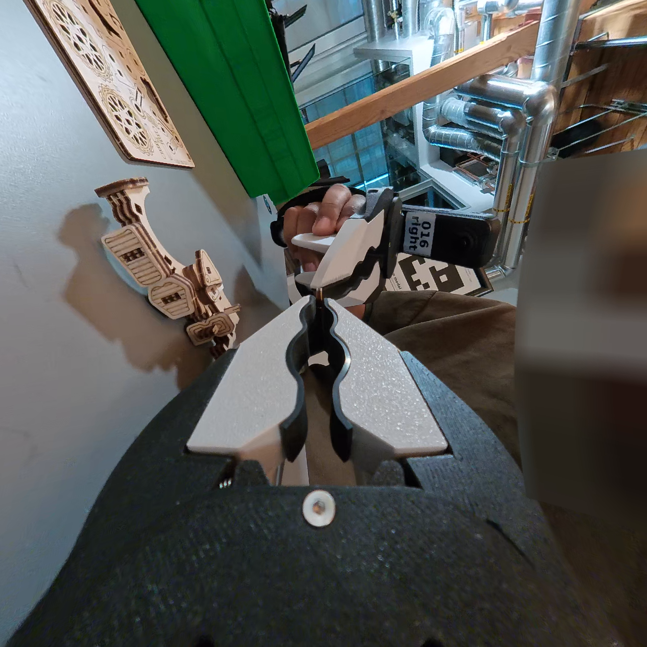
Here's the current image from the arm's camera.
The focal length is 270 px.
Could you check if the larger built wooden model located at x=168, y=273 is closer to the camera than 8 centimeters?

no

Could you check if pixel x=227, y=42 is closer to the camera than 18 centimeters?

no

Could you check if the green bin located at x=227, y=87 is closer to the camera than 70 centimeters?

yes

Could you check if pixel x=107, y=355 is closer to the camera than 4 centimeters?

no

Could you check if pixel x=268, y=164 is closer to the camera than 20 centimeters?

no

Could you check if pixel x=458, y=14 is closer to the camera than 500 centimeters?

yes

